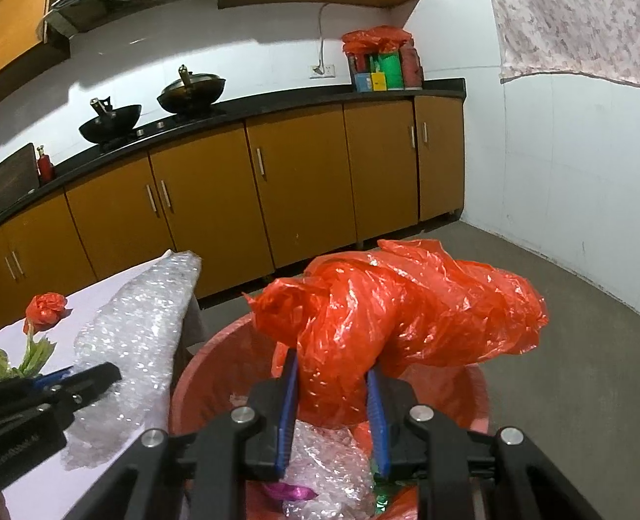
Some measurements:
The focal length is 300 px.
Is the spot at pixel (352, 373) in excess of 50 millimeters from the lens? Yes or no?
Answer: Yes.
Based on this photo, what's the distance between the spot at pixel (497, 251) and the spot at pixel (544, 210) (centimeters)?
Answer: Around 32.7 centimeters, point to point.
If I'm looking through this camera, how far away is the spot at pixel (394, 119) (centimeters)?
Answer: Close to 125.6 centimeters.
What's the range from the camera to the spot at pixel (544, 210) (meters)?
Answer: It's about 1.128 meters away.
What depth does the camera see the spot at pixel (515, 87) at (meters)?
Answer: Looks like 1.026 meters.
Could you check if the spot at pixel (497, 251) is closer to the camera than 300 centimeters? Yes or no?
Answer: Yes.
